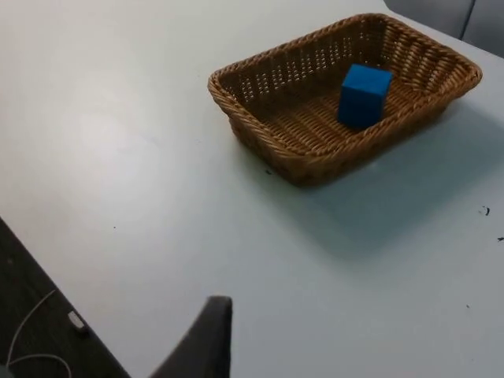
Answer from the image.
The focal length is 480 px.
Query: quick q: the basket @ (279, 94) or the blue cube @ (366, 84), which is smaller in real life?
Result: The blue cube
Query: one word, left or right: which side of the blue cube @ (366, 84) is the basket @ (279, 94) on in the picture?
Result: Left
